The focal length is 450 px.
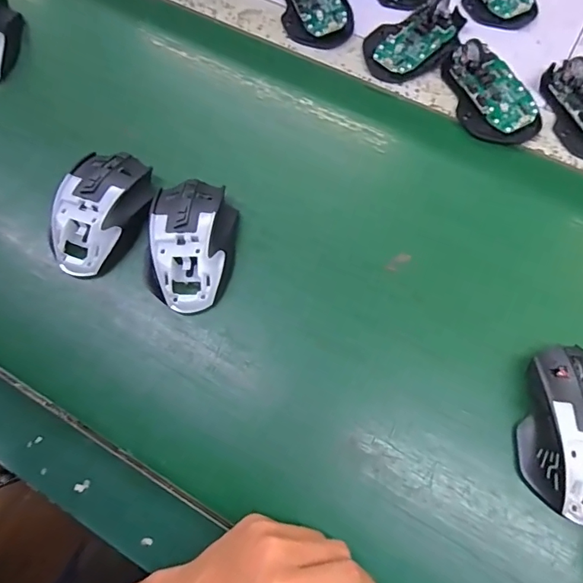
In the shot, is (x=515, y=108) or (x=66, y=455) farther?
(x=515, y=108)

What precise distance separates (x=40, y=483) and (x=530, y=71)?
1.860ft

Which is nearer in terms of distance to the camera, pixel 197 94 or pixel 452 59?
pixel 452 59

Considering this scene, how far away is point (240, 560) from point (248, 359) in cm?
14.1

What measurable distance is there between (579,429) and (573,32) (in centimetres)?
41.1

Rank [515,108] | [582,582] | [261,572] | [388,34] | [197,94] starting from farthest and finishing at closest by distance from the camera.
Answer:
[197,94]
[388,34]
[515,108]
[582,582]
[261,572]

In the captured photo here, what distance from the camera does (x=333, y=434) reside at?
1.585 ft

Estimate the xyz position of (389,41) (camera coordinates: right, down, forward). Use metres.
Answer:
(0.101, -0.256, 0.459)

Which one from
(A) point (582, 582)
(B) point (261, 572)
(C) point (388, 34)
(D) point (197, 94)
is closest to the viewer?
(B) point (261, 572)

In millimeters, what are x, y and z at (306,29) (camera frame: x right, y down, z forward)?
(16, -273, 468)

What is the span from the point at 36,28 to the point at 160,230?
0.336 metres

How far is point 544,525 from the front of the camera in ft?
1.044

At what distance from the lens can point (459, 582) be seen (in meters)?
0.317

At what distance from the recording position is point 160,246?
36.5 cm

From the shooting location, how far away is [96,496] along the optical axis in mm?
339

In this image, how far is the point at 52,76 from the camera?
1.825ft

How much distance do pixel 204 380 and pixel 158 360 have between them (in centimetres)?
4.2

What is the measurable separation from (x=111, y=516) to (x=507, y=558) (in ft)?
0.926

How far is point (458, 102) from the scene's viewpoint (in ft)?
1.432

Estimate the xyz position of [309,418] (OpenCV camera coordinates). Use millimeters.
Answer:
(18, 129, 465)

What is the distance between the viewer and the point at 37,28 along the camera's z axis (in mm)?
508

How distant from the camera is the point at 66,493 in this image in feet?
1.098

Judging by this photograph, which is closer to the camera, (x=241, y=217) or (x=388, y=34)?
(x=241, y=217)
